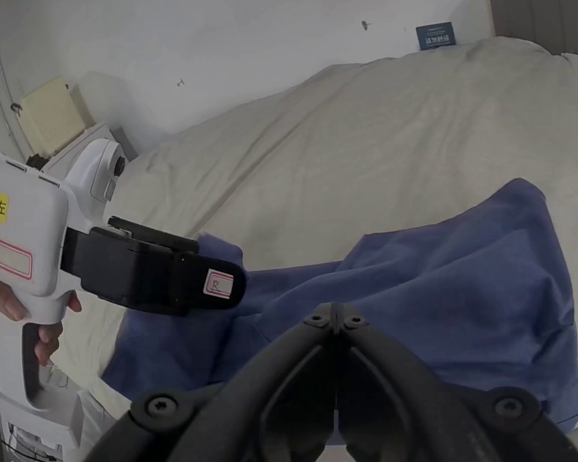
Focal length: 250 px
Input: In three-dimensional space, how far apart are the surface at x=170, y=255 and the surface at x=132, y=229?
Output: 3.5 cm
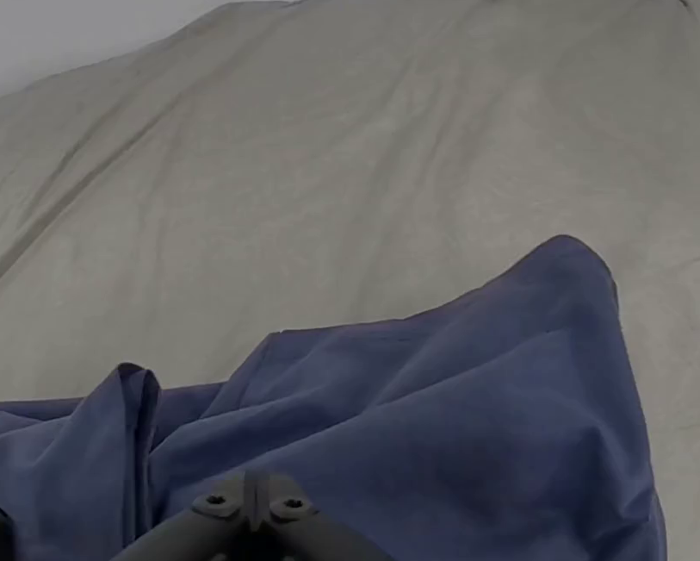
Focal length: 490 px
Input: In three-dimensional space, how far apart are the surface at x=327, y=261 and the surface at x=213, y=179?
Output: 15.4 cm
